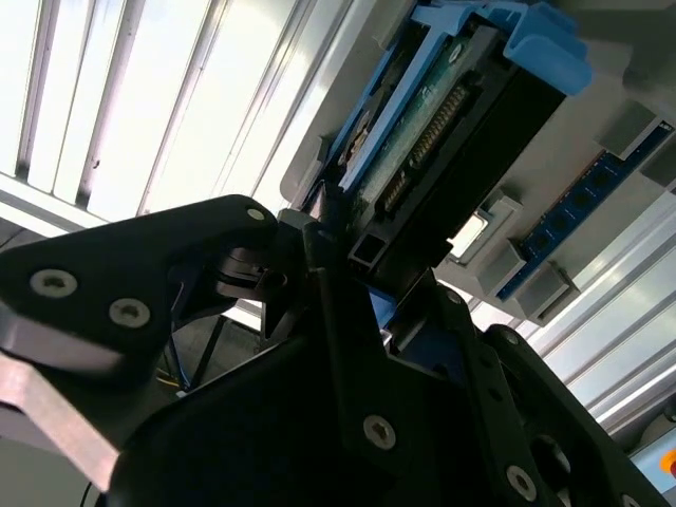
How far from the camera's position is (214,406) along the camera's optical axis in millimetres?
64

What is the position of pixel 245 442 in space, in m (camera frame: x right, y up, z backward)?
(-0.013, -0.028, -0.061)

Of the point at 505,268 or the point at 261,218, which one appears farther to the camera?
the point at 505,268

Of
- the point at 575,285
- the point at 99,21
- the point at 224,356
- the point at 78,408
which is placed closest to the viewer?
the point at 78,408

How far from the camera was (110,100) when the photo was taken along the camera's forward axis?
0.25 m

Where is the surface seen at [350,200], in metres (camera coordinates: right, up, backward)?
(0.005, 0.017, -0.140)

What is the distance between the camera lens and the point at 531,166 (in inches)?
9.81

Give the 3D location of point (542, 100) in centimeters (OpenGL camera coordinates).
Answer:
(4.3, 3.1, -8.6)

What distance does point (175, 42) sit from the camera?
231 millimetres

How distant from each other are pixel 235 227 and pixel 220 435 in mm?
51

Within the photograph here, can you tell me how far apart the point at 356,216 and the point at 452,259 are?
16.7 centimetres

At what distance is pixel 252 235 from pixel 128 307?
0.04 meters

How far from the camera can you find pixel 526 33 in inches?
3.14

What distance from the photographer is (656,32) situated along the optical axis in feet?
0.34

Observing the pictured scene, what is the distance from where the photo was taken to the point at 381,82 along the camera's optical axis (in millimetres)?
182

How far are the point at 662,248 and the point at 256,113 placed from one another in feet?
0.94

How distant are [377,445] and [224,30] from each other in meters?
0.23

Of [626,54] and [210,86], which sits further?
[210,86]

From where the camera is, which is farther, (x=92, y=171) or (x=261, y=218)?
(x=92, y=171)

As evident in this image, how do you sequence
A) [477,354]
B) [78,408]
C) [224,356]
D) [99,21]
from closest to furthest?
[78,408] < [477,354] < [99,21] < [224,356]

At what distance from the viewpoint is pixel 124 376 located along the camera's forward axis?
6.3cm

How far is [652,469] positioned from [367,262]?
393 millimetres

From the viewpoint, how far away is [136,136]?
26.0 centimetres
